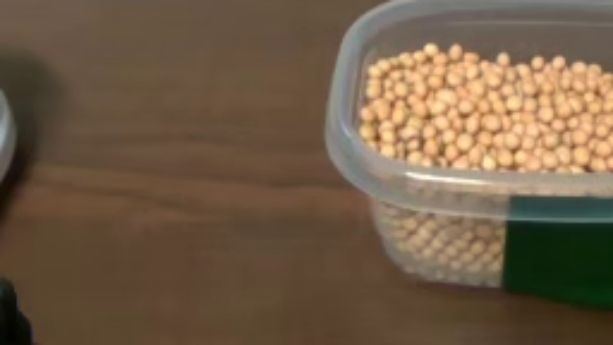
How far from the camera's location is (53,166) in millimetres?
386

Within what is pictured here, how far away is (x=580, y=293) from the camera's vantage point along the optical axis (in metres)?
0.285

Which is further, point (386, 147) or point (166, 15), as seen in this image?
point (166, 15)

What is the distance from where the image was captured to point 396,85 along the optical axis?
0.304 metres

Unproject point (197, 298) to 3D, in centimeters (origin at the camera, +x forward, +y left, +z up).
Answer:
(31.6, 4.0, -4.8)

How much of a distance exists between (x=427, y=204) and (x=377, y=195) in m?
0.017

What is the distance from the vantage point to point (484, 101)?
0.977ft

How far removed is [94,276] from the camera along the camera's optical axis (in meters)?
0.332

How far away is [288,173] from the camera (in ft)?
1.184

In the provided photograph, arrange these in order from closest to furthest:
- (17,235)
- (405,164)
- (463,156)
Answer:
(405,164) < (463,156) < (17,235)

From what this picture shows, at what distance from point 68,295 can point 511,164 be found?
0.592 ft

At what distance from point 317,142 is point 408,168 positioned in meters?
0.129

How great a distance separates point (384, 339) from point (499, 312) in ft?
0.144

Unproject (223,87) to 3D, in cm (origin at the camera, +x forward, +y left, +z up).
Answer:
(41.6, 4.2, 4.5)

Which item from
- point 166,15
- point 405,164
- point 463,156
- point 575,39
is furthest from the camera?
point 166,15

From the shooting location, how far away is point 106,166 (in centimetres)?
38.1

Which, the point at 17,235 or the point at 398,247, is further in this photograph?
the point at 17,235

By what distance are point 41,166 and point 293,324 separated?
15.9cm

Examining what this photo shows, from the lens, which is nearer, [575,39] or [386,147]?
[386,147]

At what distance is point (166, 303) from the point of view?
1.040 ft

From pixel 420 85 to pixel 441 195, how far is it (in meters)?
0.074

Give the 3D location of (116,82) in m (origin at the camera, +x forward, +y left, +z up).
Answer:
(0.431, 0.100, 0.049)

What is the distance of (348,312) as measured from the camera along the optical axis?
0.301m
